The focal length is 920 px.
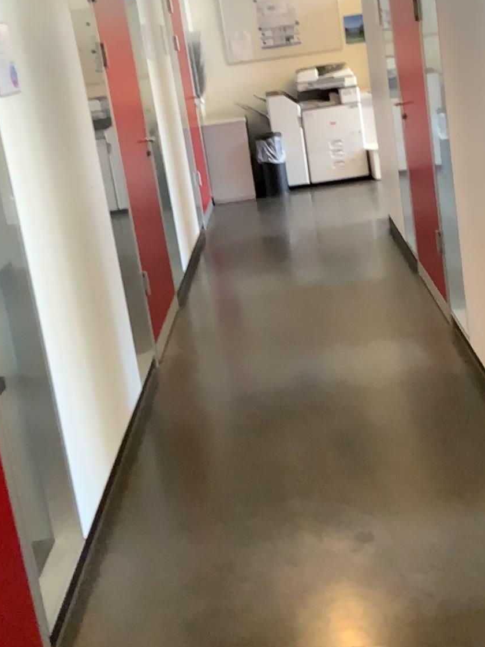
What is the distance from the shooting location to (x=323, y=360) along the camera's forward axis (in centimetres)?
439

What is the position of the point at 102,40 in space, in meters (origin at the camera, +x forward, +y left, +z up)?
(4.32, 0.67, 1.35)

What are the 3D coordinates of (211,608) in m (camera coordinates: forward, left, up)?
(2.71, 0.09, -0.80)

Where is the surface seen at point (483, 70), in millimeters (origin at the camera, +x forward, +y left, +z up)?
(2966, -804, 839)

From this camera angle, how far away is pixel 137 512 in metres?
3.28

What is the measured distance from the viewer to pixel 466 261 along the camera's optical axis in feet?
12.4

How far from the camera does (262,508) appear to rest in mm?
3195

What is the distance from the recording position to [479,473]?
10.3 feet

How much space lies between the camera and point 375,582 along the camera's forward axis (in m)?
2.69

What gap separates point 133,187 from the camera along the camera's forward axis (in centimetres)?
458

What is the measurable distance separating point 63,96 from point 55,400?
1.16 meters

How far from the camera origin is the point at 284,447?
360 centimetres

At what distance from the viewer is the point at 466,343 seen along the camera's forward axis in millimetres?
4145
